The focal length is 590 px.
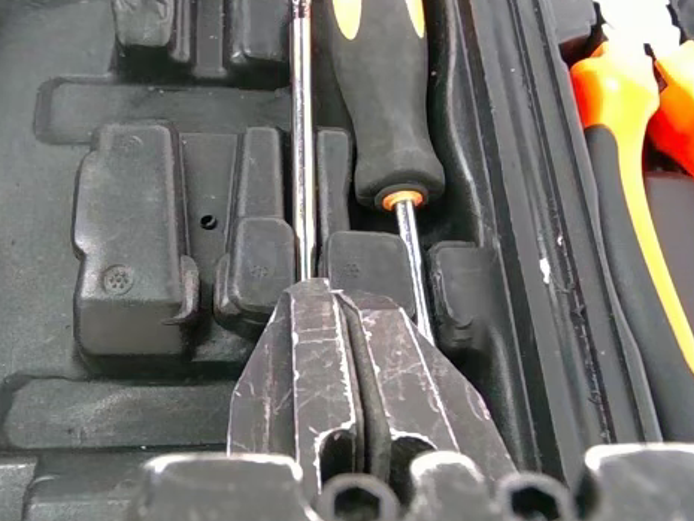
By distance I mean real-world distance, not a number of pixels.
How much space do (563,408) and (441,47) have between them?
87 millimetres

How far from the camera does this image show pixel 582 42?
0.15 metres

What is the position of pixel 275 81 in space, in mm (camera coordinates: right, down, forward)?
(-18, -45, 149)

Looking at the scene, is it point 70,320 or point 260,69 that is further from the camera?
point 260,69

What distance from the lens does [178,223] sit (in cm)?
11.3

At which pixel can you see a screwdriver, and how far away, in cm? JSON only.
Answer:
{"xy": [302, 142], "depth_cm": 12.7}

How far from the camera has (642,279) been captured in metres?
0.12

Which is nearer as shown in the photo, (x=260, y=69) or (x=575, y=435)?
(x=575, y=435)

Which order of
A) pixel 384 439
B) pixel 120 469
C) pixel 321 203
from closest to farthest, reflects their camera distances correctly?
pixel 384 439 → pixel 120 469 → pixel 321 203

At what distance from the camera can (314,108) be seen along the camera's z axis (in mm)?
122

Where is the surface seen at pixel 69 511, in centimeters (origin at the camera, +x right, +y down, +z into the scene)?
(-4.4, 4.0, 8.8)

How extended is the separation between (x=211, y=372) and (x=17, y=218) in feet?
0.18

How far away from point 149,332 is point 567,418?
0.07 metres

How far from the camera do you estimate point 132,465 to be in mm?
101

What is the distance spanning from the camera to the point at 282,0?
0.15m

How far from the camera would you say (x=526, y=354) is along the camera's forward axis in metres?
0.11

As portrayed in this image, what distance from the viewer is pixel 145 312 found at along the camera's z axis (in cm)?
10.3

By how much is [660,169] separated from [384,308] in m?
0.10
